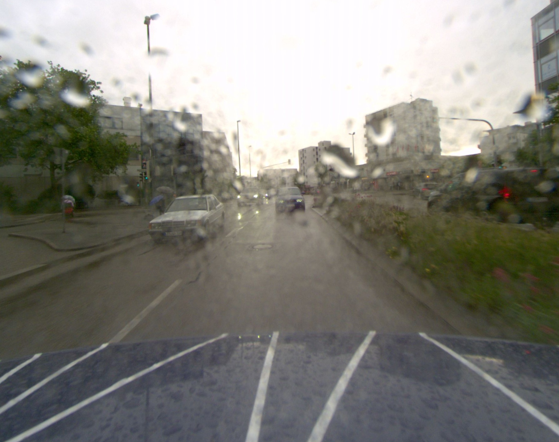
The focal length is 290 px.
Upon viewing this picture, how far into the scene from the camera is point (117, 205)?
3716 cm

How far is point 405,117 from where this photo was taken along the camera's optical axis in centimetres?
7508

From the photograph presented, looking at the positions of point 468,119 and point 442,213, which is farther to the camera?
point 468,119

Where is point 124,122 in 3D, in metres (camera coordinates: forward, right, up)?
(41.79, -23.54, 15.03)

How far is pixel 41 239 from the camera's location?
10149 mm

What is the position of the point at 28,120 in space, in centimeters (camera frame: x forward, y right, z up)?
(2359, -2172, 865)

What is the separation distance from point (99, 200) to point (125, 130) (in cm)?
1106

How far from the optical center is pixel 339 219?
9.27 m

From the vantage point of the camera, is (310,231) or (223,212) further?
(223,212)

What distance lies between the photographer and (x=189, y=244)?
872 centimetres

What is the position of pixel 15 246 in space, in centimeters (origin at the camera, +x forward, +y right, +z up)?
(950, -872, -81)

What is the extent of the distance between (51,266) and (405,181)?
244 feet

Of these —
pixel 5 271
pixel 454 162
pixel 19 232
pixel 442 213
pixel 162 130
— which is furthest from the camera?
pixel 454 162

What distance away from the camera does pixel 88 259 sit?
24.9 feet

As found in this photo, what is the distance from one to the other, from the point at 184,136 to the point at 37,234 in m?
39.3

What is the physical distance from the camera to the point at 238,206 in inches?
944

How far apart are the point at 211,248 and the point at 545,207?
8860 mm

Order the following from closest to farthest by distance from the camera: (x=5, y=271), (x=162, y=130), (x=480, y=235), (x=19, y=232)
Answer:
(x=480, y=235), (x=5, y=271), (x=19, y=232), (x=162, y=130)

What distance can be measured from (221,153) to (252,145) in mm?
7658

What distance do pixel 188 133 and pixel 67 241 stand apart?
41.5m

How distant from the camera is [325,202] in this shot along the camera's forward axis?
18.9 meters

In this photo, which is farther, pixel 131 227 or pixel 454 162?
pixel 454 162

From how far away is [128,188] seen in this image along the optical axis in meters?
37.9
